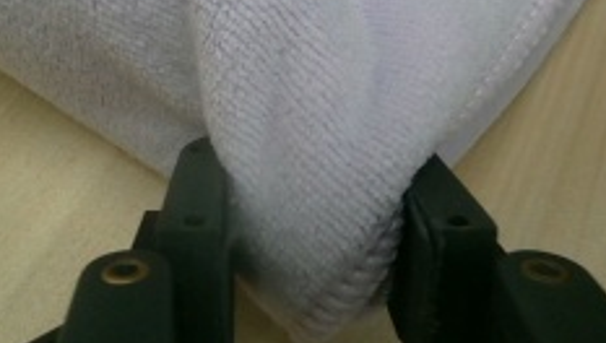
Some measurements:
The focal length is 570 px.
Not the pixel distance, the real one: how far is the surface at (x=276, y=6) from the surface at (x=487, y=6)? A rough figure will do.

Approximately 0.05m.

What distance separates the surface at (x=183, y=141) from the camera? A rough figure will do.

Approximately 0.10m.

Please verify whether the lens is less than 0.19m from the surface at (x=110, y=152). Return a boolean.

True

